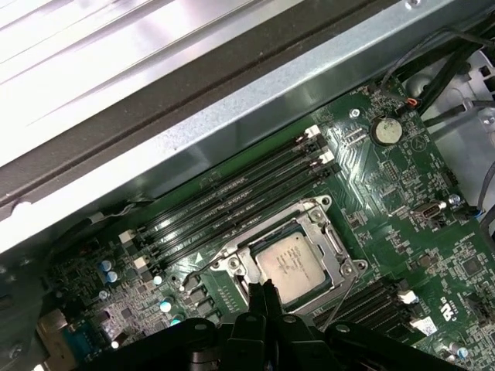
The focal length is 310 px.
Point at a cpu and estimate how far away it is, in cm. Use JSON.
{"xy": [292, 267], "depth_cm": 22.0}
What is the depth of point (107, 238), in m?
0.23
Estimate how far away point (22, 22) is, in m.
0.25
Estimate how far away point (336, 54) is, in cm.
7.9
